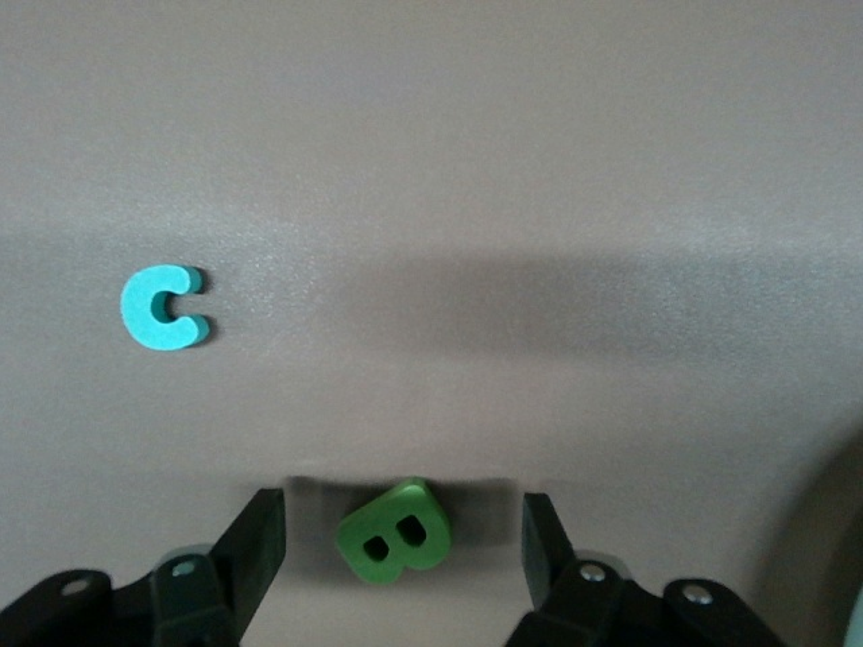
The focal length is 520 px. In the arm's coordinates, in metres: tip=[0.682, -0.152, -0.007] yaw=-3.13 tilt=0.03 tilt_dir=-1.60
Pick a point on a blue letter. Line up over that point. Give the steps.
Blue letter: pixel (166, 307)
Where the gripper would land: (402, 526)
Offset right in the image ≈ -0.068 m
Offset up in the image ≈ 0.070 m
Image right, in the arm's axes = (cos(yaw), sin(yaw)) = (cos(-3.13), sin(-3.13)) = (-1.000, -0.012)
Image up, in the arm's axes = (-sin(yaw), cos(yaw)) = (0.012, -1.000)
Move = offset right · image right + offset up · image up = -0.068 · (-1.000, -0.012) + 0.070 · (0.012, -1.000) = (0.069, -0.069) m
New position = tip + move = (0.682, -0.152) + (0.069, -0.069) = (0.751, -0.221) m
Length of the move = √(0.069² + (-0.069)²) = 0.098 m
Lined up before moving (within 0.02 m)? 0.098 ≥ 0.02, so no
